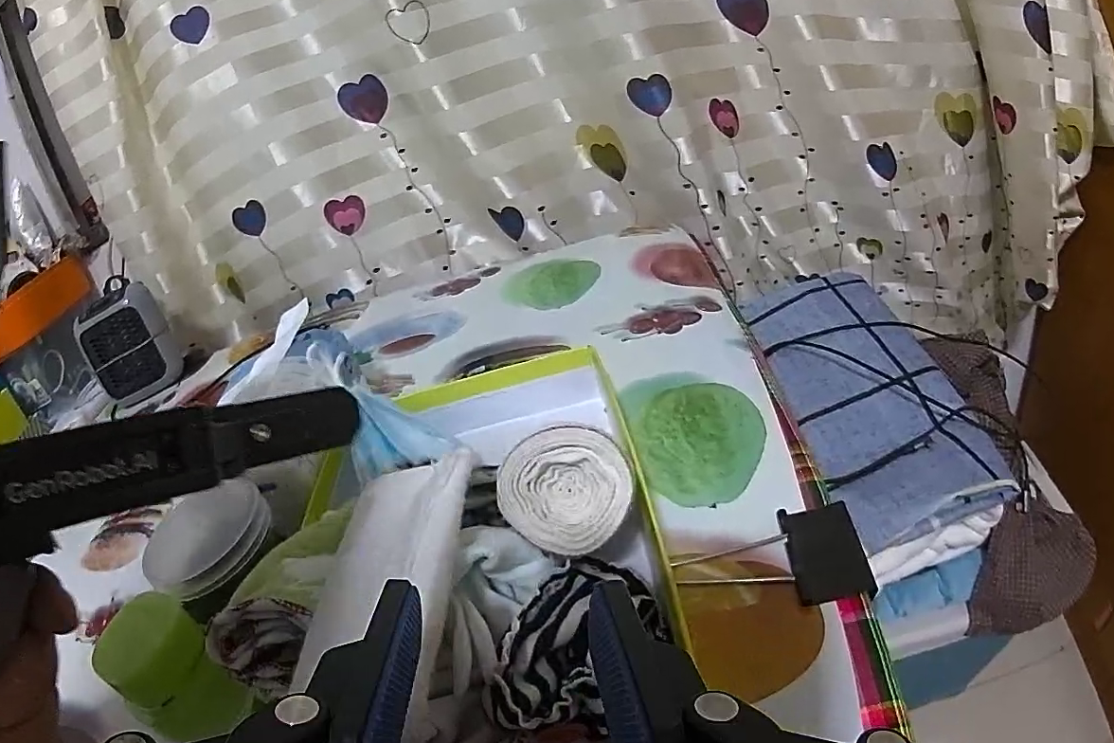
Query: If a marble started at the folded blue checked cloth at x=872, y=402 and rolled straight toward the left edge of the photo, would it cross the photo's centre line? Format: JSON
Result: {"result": "yes"}
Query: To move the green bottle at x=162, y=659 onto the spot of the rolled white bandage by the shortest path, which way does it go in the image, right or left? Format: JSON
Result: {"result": "right"}
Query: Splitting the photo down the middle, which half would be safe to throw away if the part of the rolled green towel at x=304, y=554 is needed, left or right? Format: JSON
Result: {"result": "right"}
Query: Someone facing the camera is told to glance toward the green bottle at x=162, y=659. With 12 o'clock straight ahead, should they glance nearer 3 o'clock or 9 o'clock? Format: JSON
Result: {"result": "3 o'clock"}
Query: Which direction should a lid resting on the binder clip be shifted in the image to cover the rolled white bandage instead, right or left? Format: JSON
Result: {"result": "left"}
